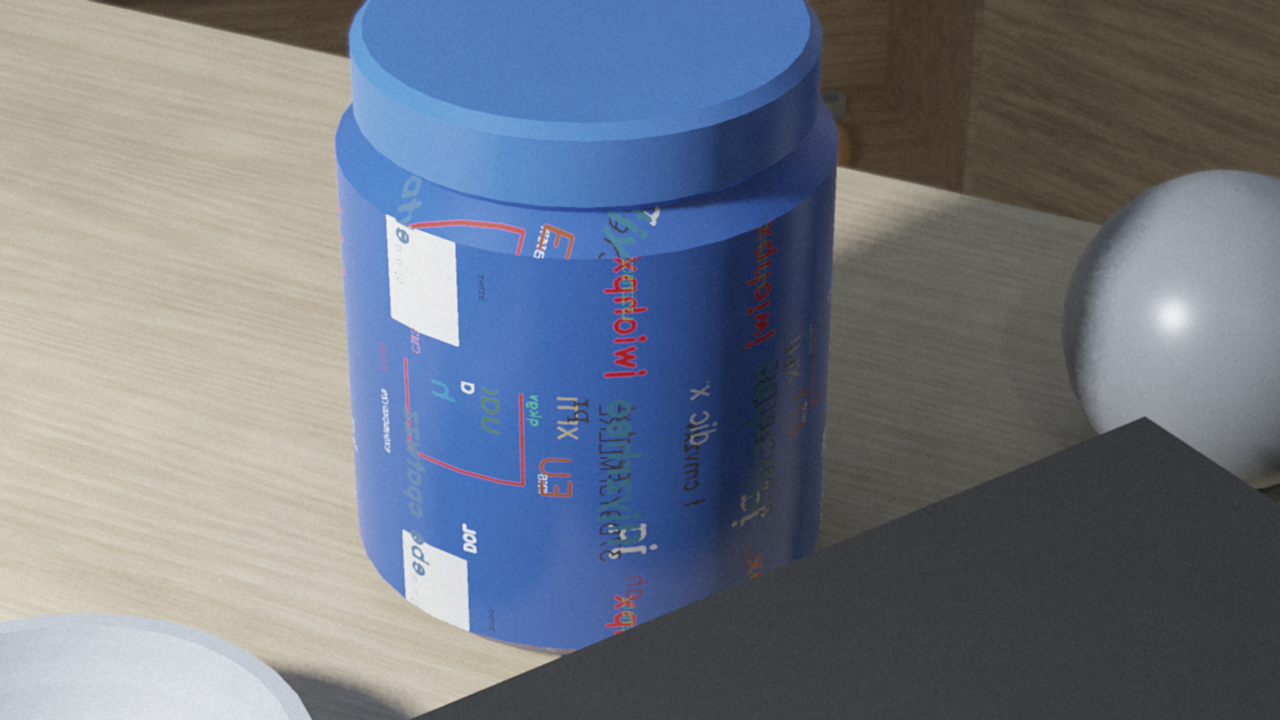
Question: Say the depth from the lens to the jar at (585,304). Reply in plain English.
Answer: 42.1 centimetres from the camera.

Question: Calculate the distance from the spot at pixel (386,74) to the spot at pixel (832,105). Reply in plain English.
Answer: Estimated: 201.3 centimetres.

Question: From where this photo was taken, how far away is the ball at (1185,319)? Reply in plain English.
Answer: The ball at (1185,319) sits about 47.1 centimetres away.

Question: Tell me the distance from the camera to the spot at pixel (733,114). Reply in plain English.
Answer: About 41.6 centimetres from the camera.

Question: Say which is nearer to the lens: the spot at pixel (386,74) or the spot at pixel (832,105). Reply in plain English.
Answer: That would be the spot at pixel (386,74).

